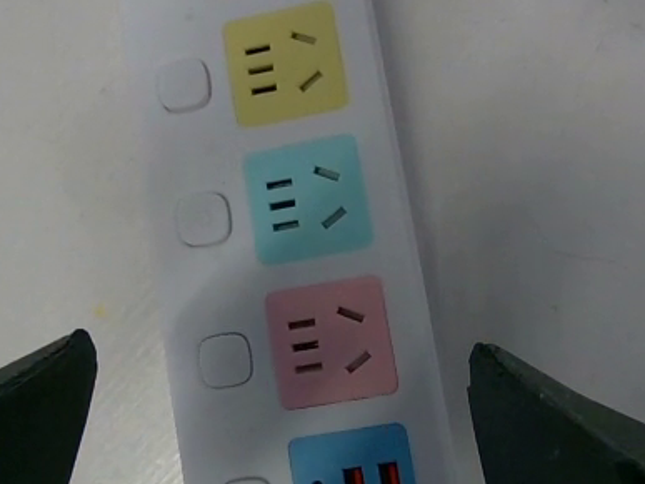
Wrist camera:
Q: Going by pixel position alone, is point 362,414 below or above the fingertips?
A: In the picture, point 362,414 is below the fingertips.
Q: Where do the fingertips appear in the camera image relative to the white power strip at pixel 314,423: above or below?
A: In the camera image, the fingertips are above the white power strip at pixel 314,423.
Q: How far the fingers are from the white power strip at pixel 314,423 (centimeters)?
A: It measures 4.2 centimeters.
